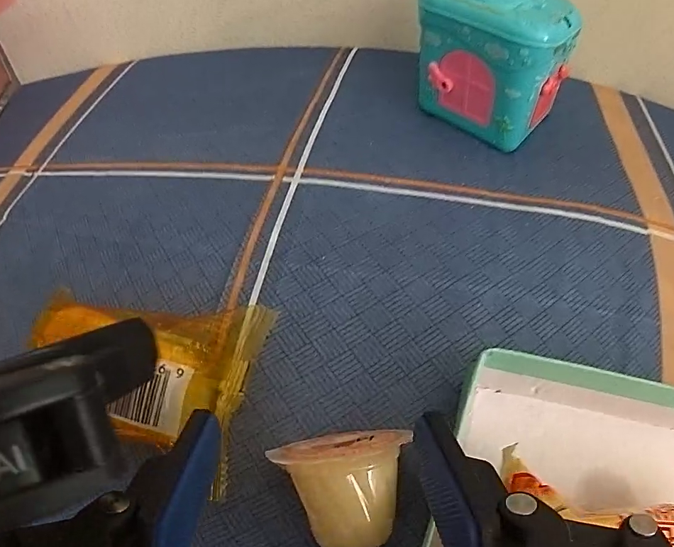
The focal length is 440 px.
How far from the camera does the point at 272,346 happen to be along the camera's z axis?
0.17 meters

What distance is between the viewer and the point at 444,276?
0.18 meters

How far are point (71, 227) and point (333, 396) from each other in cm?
18.2

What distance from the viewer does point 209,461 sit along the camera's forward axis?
0.09 metres

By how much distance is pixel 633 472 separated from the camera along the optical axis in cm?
13.1

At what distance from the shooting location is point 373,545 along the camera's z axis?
0.385ft

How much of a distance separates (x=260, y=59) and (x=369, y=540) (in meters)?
0.32

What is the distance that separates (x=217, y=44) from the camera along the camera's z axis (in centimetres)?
32.4

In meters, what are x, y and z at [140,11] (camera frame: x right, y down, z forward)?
(-0.165, -0.232, 0.301)

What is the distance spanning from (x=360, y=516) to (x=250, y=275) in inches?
4.47

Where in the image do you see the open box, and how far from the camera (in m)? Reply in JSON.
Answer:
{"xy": [659, 392], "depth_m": 0.126}

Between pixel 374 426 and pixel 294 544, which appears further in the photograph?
pixel 374 426

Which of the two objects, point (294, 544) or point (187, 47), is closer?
point (294, 544)

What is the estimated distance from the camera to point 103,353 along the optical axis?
0.09 metres

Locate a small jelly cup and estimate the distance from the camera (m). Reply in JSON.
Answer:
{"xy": [346, 485], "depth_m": 0.116}

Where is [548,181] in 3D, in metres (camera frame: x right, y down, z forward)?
(0.116, -0.051, 0.215)

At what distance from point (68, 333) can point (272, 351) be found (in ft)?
0.27

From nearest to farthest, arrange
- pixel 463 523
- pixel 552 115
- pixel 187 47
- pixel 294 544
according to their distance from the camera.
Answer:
pixel 463 523 → pixel 294 544 → pixel 552 115 → pixel 187 47

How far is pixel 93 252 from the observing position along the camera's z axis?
20.9cm
